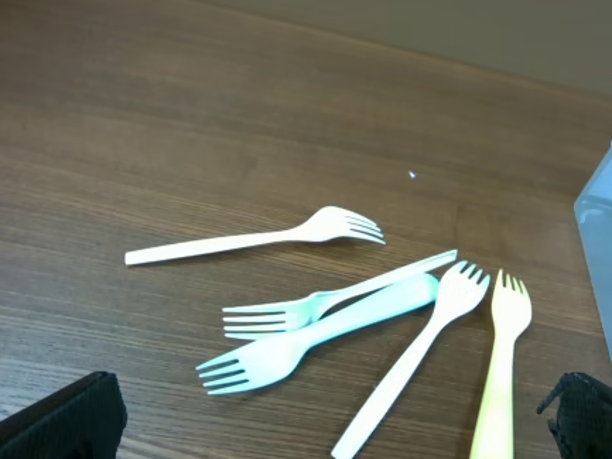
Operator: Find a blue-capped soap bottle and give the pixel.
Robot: This image doesn't seem to have a blue-capped soap bottle in it.
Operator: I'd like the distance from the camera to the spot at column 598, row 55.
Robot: 51.3 cm.
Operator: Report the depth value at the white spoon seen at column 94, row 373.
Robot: I don't see any white spoon in this image.
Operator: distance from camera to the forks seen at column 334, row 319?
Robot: 26.0 cm.
